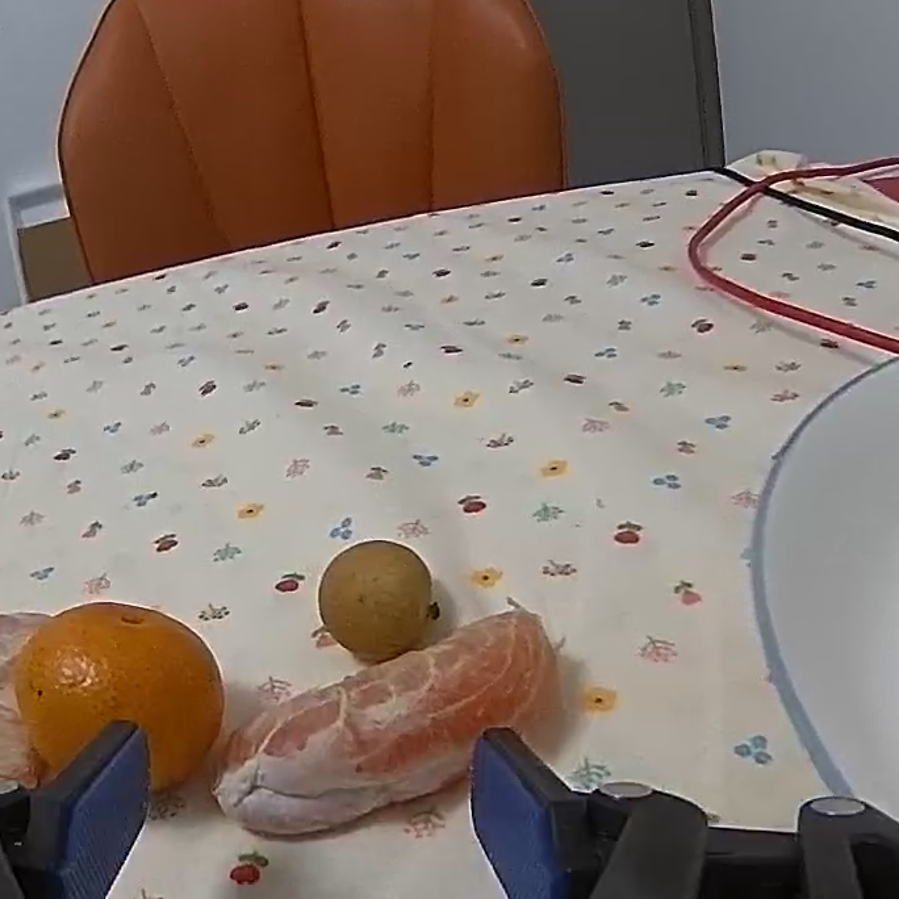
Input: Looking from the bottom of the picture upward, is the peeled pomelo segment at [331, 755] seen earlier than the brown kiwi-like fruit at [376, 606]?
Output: yes
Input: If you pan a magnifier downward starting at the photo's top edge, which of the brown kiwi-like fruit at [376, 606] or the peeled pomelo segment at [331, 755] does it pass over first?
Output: the brown kiwi-like fruit
